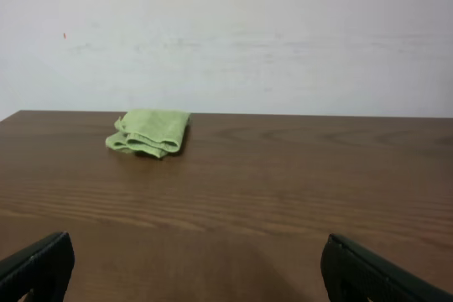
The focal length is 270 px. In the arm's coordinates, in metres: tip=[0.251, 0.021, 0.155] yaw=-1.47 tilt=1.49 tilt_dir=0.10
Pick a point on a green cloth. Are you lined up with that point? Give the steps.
Green cloth: pixel (151, 129)
Where the gripper would land if it went straight down: below the picture
Offset right in the picture ~ -0.080 m
Offset up in the picture ~ 0.367 m
Picture right, in the arm's axes = (cos(yaw), sin(yaw)) = (cos(-1.47), sin(-1.47)) = (0.101, -0.995)
Picture up, in the arm's axes = (-sin(yaw), cos(yaw)) = (0.995, 0.101)
Move = offset right * picture right + offset up * picture up = -0.080 * (0.101, -0.995) + 0.367 * (0.995, 0.101) = (0.357, 0.117) m
Target = tip + move = (0.251, 0.021) + (0.357, 0.117) = (0.608, 0.138) m
Length of the move = sqrt(0.357**2 + 0.117**2) = 0.376 m
Lined up (within 0.02 m)? 0.376 >= 0.02, so no
